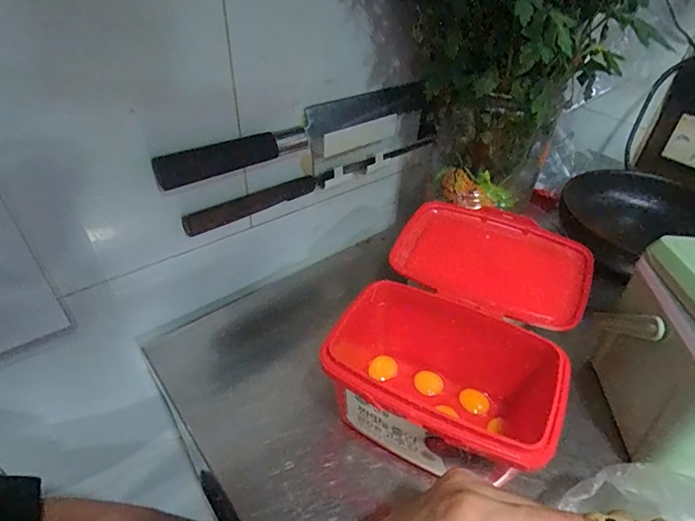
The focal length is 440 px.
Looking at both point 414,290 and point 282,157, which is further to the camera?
point 282,157

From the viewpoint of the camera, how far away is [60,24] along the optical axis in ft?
0.771

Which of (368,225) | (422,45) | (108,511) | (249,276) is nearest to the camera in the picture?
(108,511)

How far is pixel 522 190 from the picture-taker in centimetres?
51.6

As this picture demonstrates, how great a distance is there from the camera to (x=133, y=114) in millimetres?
366

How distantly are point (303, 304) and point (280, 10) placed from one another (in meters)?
0.344

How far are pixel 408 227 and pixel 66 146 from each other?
0.942 ft

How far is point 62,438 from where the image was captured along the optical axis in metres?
0.471

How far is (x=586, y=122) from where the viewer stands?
2.353 ft

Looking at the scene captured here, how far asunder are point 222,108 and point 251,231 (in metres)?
0.129

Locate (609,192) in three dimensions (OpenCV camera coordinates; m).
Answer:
(0.344, -0.090, 0.579)

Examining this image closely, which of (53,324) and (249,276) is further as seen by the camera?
(249,276)

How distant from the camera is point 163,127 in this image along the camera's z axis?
1.266 feet

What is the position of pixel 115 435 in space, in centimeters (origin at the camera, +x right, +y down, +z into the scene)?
(-26.9, 20.3, 51.0)

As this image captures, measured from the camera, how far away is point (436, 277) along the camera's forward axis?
0.392 metres

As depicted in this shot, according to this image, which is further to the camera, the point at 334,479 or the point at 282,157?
the point at 282,157

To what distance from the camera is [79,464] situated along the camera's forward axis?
1.640ft

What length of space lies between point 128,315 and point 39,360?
8.1cm

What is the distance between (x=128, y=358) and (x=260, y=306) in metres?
0.152

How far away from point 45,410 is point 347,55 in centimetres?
45.8

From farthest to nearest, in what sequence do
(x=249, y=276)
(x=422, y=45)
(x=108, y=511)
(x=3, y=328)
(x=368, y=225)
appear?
(x=368, y=225)
(x=249, y=276)
(x=422, y=45)
(x=3, y=328)
(x=108, y=511)

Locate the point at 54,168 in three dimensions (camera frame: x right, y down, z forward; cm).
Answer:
(-21.6, -6.8, 32.5)

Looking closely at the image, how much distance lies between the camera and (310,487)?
32.3cm
